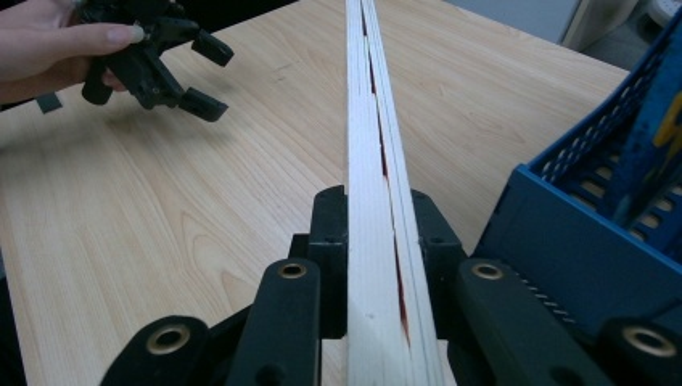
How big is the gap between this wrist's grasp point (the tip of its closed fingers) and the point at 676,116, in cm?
15.7

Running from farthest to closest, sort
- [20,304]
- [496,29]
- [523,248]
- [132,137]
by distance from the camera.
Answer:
[496,29]
[132,137]
[20,304]
[523,248]

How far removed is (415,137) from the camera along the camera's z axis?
0.337m

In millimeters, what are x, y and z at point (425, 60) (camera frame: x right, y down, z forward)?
(104, -161, 422)

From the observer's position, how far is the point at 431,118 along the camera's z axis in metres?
0.354

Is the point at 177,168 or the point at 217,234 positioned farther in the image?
the point at 177,168

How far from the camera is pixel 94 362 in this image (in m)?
0.217

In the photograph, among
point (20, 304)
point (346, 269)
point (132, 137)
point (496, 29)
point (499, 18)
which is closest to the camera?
point (346, 269)

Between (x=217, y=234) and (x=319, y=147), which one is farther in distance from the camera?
(x=319, y=147)

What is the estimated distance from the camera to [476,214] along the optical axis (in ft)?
0.908

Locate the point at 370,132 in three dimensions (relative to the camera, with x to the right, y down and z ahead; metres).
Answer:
(0.010, -0.020, 0.115)

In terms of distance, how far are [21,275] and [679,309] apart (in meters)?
0.397

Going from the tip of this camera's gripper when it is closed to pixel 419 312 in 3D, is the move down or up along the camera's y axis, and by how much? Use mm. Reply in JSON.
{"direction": "down", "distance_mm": 17}

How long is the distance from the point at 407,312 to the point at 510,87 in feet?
1.256

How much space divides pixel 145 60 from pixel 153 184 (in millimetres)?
106

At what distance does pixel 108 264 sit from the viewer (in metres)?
0.262

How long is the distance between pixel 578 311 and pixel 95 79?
0.418 metres

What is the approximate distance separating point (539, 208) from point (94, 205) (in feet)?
1.107

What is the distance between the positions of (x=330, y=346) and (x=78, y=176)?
28.3 cm

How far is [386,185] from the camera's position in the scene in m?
0.094

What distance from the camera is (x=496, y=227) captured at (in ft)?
0.703

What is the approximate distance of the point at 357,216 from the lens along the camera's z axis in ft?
0.282

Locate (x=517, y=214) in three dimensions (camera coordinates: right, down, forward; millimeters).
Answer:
(99, 12, 195)

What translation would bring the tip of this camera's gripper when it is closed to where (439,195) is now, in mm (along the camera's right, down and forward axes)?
(74, -4, 178)

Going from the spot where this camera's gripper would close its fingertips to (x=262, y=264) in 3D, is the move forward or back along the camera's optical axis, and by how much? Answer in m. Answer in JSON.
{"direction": "forward", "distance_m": 0.144}

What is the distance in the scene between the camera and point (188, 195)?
0.302m

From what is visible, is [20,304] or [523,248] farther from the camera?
[20,304]
